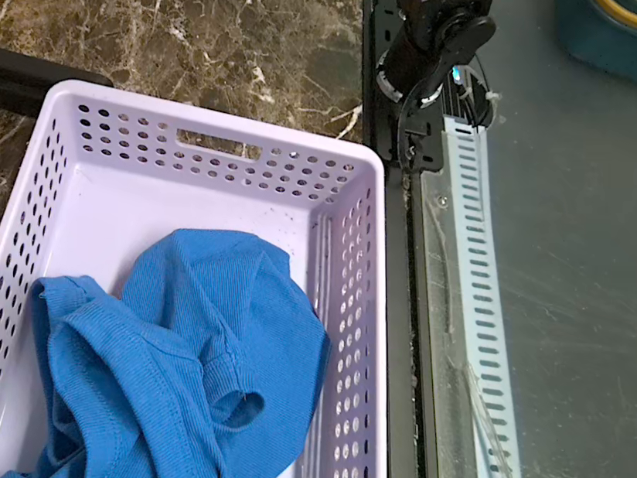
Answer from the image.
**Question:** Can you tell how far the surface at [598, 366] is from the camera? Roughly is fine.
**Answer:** approximately 50 cm

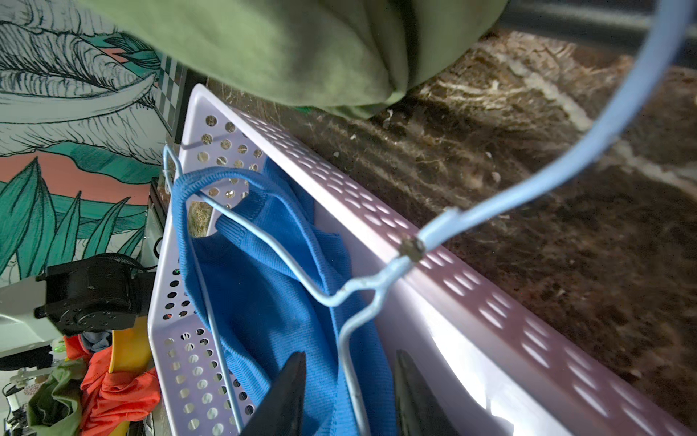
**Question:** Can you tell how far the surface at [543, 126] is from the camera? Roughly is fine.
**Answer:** approximately 12 cm

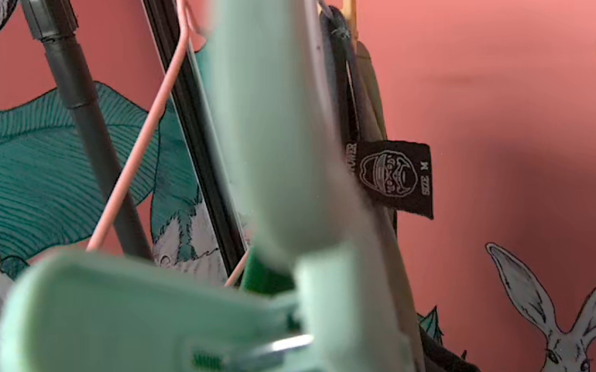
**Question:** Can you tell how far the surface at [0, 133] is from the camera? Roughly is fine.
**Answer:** approximately 65 cm

